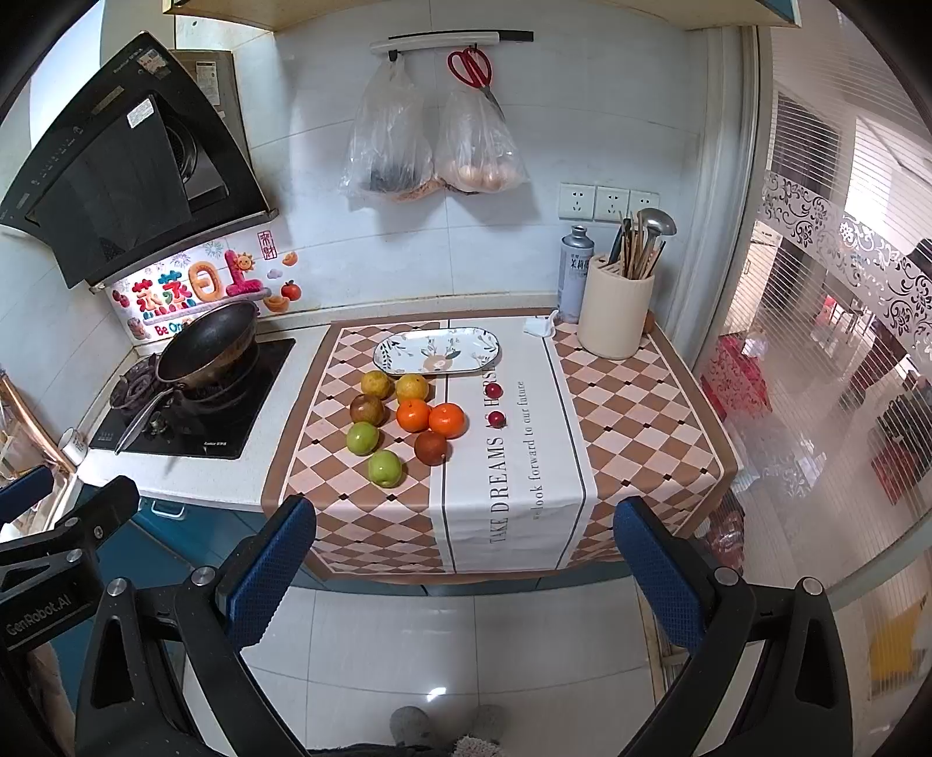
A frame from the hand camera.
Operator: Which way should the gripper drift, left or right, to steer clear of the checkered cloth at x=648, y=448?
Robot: left
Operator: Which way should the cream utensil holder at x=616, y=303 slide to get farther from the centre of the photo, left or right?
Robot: right
